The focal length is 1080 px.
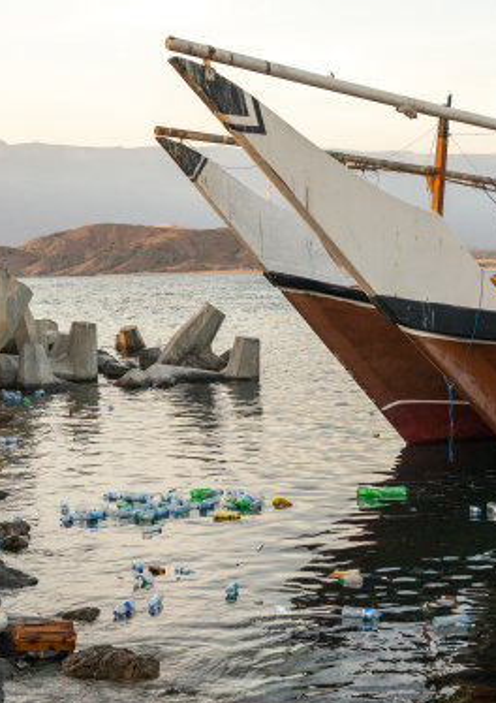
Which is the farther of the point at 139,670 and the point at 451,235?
the point at 451,235

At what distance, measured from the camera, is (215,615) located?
27.5ft

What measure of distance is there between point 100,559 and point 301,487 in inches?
167

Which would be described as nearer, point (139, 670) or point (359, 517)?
point (139, 670)

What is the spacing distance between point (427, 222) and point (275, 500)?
3.66m

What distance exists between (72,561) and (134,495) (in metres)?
2.79

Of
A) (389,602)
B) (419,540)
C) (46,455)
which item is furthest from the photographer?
(46,455)

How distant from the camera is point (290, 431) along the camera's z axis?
738 inches

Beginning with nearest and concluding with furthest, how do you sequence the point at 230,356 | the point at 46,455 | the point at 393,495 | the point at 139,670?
the point at 139,670, the point at 393,495, the point at 46,455, the point at 230,356

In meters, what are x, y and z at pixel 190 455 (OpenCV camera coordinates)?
(-0.83, 1.52, 15.73)

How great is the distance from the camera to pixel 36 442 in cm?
1721

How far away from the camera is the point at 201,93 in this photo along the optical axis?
12613 mm

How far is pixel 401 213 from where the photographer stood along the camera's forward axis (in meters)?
12.3

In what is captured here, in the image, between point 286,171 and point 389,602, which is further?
point 286,171

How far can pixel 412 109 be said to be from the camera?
14.5 metres

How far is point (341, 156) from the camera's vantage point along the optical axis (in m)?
16.2

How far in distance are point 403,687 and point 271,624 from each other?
155 centimetres

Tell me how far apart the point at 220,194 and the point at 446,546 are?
8.90 metres

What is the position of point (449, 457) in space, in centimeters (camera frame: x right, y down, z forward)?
(301, 158, 1594)

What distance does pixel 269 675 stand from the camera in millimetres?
7094

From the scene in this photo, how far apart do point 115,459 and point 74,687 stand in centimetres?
871

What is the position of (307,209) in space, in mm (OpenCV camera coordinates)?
(667, -1585, 12200)

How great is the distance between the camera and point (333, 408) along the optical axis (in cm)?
2232
